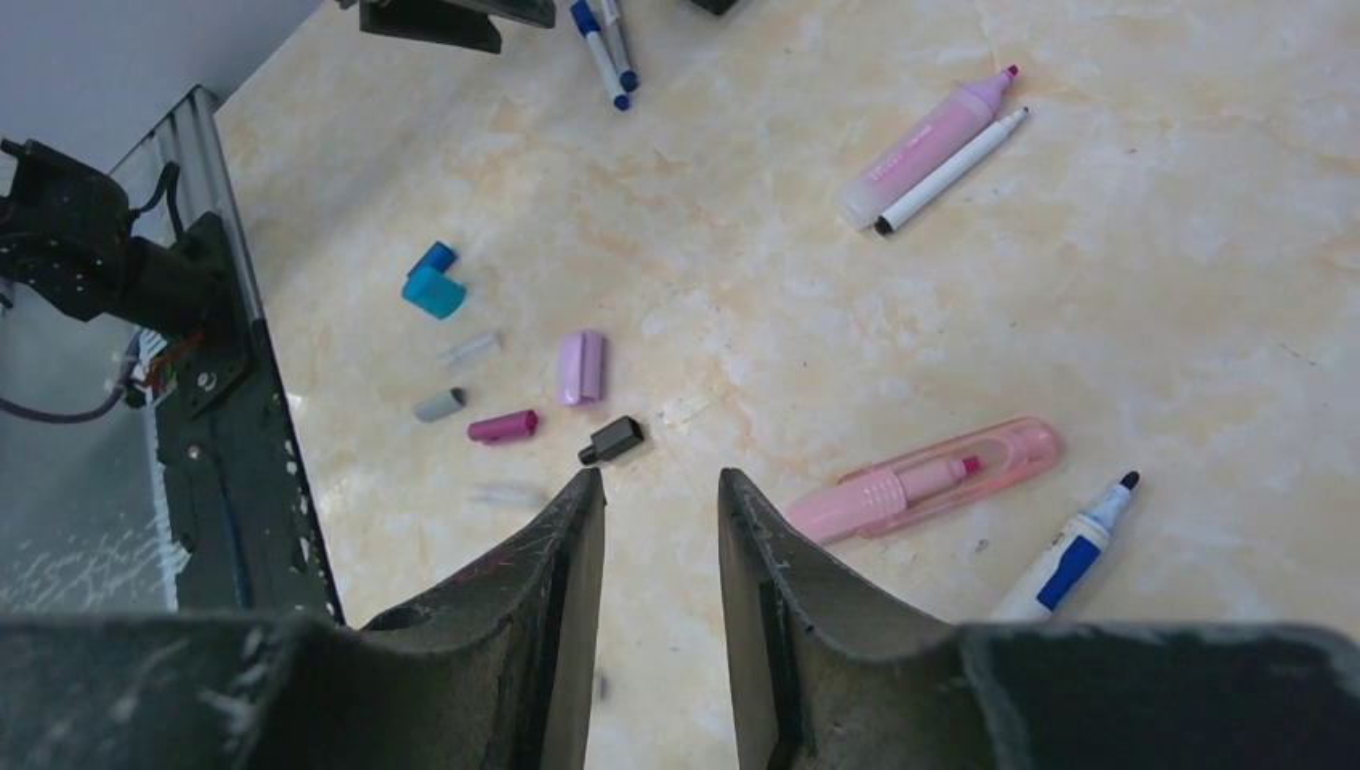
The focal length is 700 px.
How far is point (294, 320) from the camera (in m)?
0.51
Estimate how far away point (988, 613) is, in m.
0.26
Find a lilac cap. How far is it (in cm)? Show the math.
Location: (582, 344)
Opposite edges: (578, 405), (582, 330)
Size in the image = √((582 − 578)² + (405 − 330)²) = 75 px
Real size ≈ 4.1 cm
Distance from the camera = focal length × real size ÷ size in the image = 700 × 4.1 ÷ 75 = 38.3 cm
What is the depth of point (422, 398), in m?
0.43
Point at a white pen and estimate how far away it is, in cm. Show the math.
Location: (993, 135)
Opposite edges: (878, 230), (1027, 108)
Size in the image = √((1027 − 878)² + (230 − 108)²) = 193 px
Real size ≈ 8.7 cm
Distance from the camera = focal length × real size ÷ size in the image = 700 × 8.7 ÷ 193 = 31.6 cm
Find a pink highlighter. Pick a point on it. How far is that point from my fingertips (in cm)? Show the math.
Where the fingertips would meet: pixel (661, 485), depth ≈ 14.9 cm
Pink highlighter: pixel (894, 493), depth ≈ 27.7 cm
Ahead = object depth − fingertip depth = 27.7 − 14.9 = 12.8 cm
Right of the fingertips ≈ 8.9 cm
Down from the fingertips ≈ 2.1 cm
Distance = √(ahead² + right² + down²) = √(12.8² + 8.9² + 2.1²) = 15.7 cm
